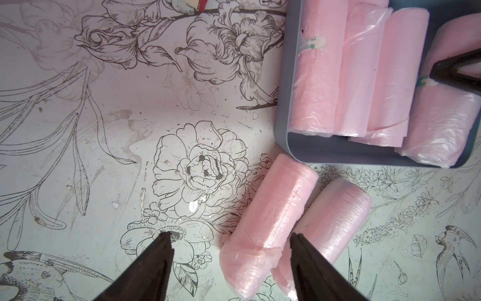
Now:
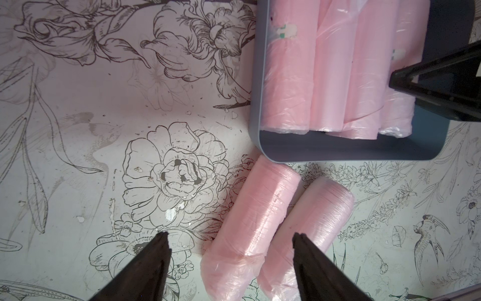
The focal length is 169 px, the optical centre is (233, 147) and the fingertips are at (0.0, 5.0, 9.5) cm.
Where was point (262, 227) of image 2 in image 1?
[280, 222]
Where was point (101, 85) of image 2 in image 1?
[140, 86]
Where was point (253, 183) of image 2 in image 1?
[272, 180]
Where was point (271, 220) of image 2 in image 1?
[289, 215]
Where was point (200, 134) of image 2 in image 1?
[223, 133]
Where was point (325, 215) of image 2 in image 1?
[341, 214]
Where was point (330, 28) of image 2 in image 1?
[355, 40]
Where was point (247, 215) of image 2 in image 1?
[266, 209]
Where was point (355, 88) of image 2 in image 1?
[381, 97]
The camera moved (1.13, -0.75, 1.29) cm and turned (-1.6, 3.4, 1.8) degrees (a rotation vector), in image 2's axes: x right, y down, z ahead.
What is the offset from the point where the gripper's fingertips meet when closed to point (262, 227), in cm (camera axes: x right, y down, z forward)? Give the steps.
Match in image 1: (280, 222)
Lens distortion: small
With the camera's turn undone = (280, 222) rotated by (1.6, -3.4, -1.8) degrees = (271, 214)
Disparity in y = 214 - 227 = -13 px
Pixels from centre = 214 - 147 = 67 px
Depth = (focal length × move down - pixels from centre × move ahead) / disparity = (169 × (-0.75) - 67 × 1.29) / (-13) = (-126.75 - 86.43) / (-13) = -213.18 / (-13) = 16.4 cm
Right of the camera ≈ 2.9 cm
Down from the camera ≈ 7.3 cm
From the fingertips = (right, down, depth) - fingertips = (2.9, 7.3, 16.4) - (0.0, 5.0, 9.5) = (2.9, 2.3, 6.9) cm
Between the fingers? no
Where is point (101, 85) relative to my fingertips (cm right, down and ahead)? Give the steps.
Match in image 1: (140, 86)
Lens distortion: small
With the camera's turn undone = (140, 86) rotated by (1.6, -3.4, -1.8) degrees = (123, 82)
Disparity in x = 123 - 101 = 22 px
Pixels from centre = 123 - 233 = -110 px
Depth = (focal length × move right - pixels from centre × move ahead) / disparity = (169 × 1.13 - (-110) × 1.29) / 22 = (190.97 - (-141.9)) / 22 = 332.87 / 22 = 15.1 cm
Right of the camera ≈ -11.8 cm
Down from the camera ≈ -5.2 cm
From the fingertips = (right, down, depth) - fingertips = (-11.8, -5.2, 15.1) - (0.0, 5.0, 9.5) = (-11.8, -10.2, 5.6) cm
Between the fingers? no
